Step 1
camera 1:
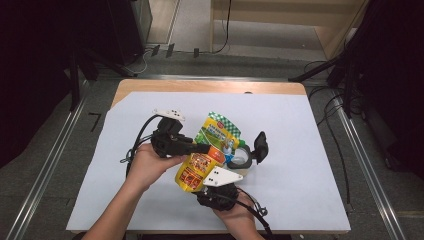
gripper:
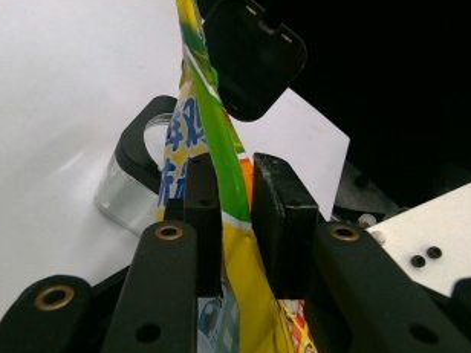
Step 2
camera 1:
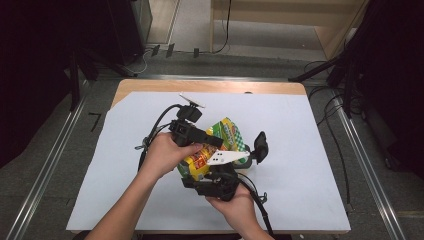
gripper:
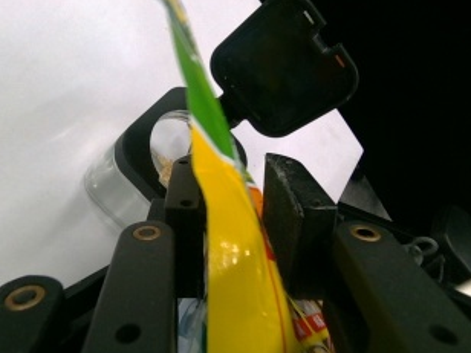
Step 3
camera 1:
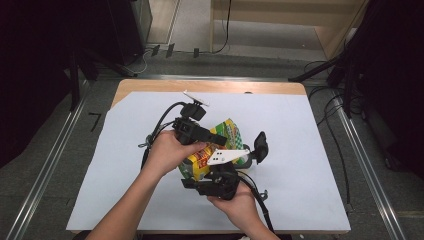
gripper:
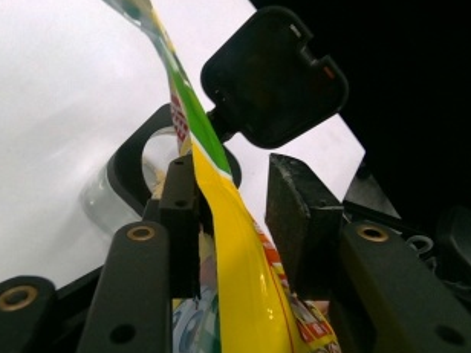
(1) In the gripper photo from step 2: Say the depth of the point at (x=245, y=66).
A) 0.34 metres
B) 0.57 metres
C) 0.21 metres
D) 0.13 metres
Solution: C) 0.21 metres
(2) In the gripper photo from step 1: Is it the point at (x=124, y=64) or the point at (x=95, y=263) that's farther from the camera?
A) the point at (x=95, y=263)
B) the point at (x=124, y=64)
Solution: B) the point at (x=124, y=64)
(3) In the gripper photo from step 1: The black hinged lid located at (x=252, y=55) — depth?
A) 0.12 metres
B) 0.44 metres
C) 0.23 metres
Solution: C) 0.23 metres
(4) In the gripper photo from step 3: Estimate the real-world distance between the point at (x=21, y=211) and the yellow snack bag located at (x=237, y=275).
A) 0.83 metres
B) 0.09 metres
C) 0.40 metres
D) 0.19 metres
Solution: D) 0.19 metres
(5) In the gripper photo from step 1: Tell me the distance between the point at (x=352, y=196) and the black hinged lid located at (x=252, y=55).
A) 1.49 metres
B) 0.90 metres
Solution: A) 1.49 metres
